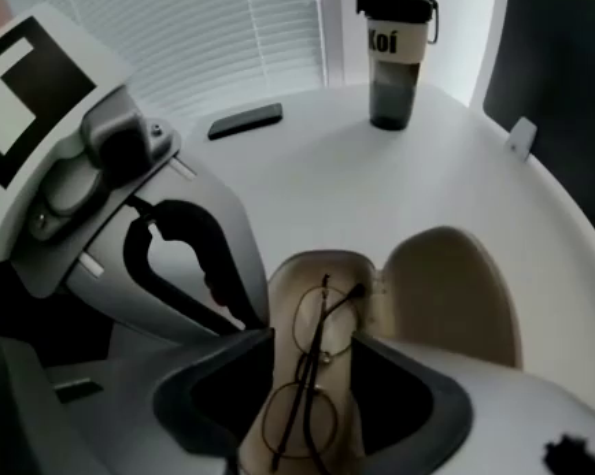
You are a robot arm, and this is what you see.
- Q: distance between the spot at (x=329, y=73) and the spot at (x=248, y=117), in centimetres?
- 26.6 cm
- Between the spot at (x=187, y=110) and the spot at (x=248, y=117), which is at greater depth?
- the spot at (x=187, y=110)
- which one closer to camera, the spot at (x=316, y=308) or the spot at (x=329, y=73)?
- the spot at (x=316, y=308)
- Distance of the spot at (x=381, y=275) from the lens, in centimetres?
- 14.1 cm
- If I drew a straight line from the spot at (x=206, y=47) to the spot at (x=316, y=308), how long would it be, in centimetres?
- 62.3 cm
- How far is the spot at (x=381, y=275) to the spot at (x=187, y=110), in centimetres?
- 66.2 cm
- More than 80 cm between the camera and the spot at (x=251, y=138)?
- no
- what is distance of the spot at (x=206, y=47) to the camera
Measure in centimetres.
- 37.9 cm
